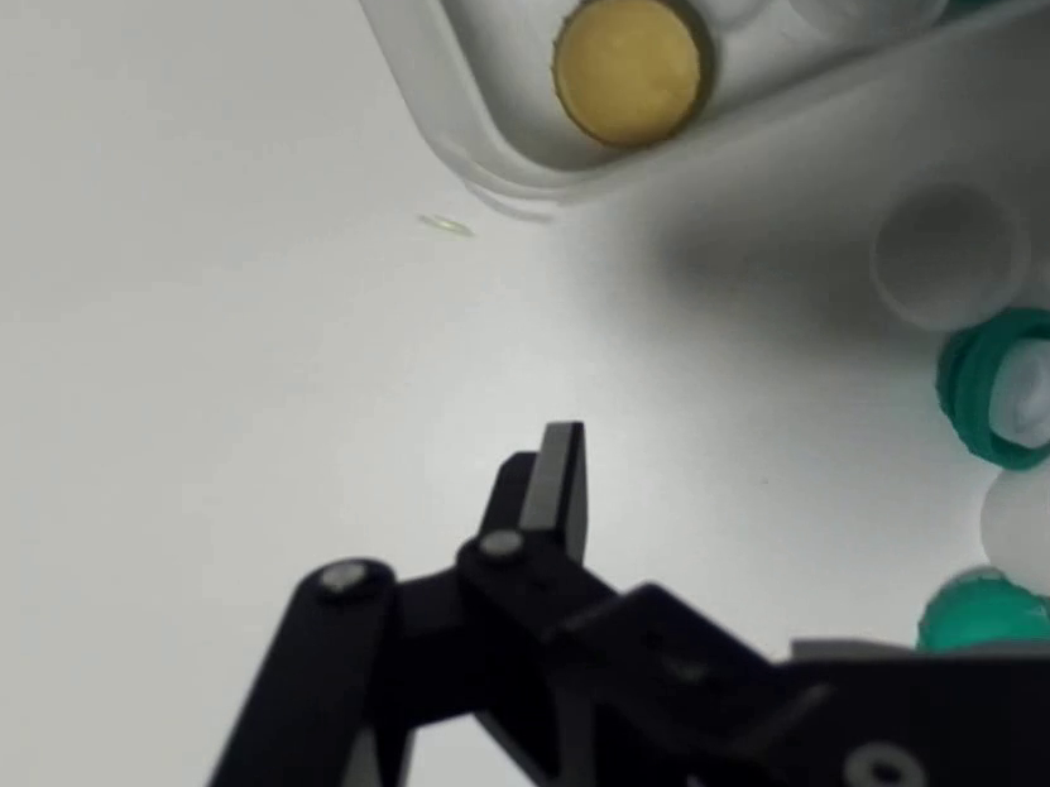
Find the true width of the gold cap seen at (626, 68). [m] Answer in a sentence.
Width-wise, the gold cap seen at (626, 68) comes in at 0.039m.
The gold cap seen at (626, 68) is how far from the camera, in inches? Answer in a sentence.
Looking through the camera, the gold cap seen at (626, 68) is about 8.1in away.
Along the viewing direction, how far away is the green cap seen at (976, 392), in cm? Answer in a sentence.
Measured from the camera, the green cap seen at (976, 392) is 21.3cm away.
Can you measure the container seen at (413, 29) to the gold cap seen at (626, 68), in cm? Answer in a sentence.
Taking depth into account, the container seen at (413, 29) and the gold cap seen at (626, 68) are 5.2cm apart.
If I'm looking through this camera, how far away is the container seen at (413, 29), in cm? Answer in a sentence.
The distance between the lens and the container seen at (413, 29) is 20.7cm.
